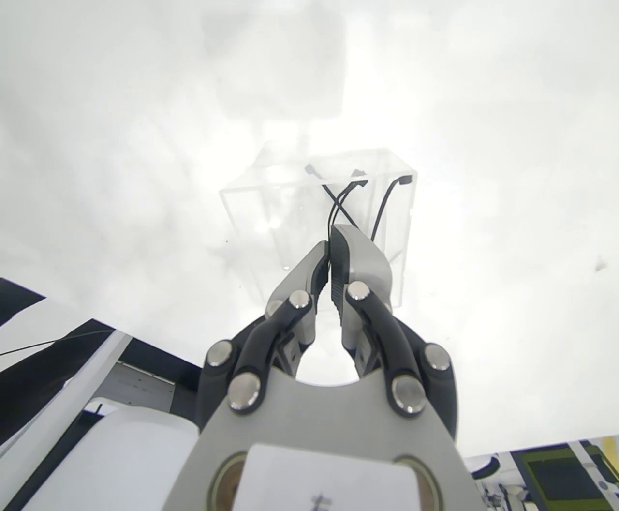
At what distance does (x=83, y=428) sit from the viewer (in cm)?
26.7

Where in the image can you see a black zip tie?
(333, 213)

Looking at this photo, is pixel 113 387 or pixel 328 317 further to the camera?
pixel 113 387

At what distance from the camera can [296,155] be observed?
0.133 m

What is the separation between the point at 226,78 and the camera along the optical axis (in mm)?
113

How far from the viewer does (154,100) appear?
119 mm

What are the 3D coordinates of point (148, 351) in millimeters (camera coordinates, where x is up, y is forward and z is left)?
(-273, 526, 438)

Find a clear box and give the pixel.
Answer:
(275, 193)

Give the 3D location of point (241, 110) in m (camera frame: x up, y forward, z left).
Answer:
(0.072, 0.120, 0.048)

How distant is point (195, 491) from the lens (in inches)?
1.69

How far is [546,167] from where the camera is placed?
0.133 meters

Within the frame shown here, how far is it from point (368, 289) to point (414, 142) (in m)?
0.094

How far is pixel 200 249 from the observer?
0.174 metres

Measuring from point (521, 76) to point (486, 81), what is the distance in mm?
17

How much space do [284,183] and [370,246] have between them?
7.3cm

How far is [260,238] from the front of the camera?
167mm

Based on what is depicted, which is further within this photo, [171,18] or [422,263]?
[422,263]

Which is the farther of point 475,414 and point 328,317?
point 475,414

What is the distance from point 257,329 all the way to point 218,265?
0.418ft
